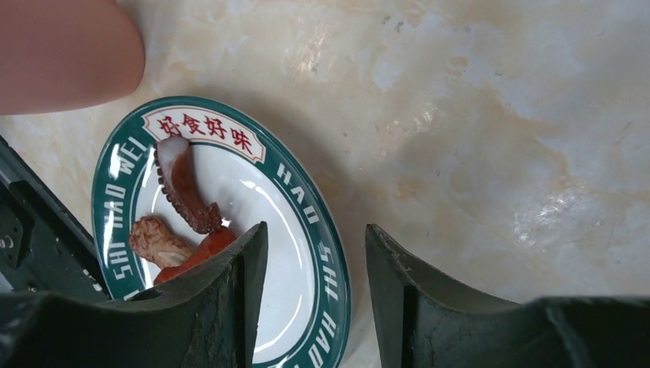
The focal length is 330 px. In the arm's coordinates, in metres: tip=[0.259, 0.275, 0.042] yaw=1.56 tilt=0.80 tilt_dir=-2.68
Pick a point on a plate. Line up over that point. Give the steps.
Plate: pixel (254, 179)
Where the gripper would land: (324, 226)
Error right in the image ≈ -0.052 m
Error up in the image ≈ 0.016 m
Image right, in the arm's axes = (cos(yaw), sin(yaw)) = (cos(1.56), sin(1.56)) = (0.011, 1.000)
Image up, in the arm's axes = (-sin(yaw), cos(yaw)) = (-1.000, 0.011)
Move = error right · image right + error up · image up = -0.052 · (0.011, 1.000) + 0.016 · (-1.000, 0.011) = (-0.017, -0.052) m
Target = tip + move = (0.259, 0.275) + (-0.017, -0.052) = (0.242, 0.223) m
Distance to move = √((-0.017)² + (-0.052)²) = 0.055 m
Lined up to begin with (within 0.02 m)? 0.055 ≥ 0.02, so no
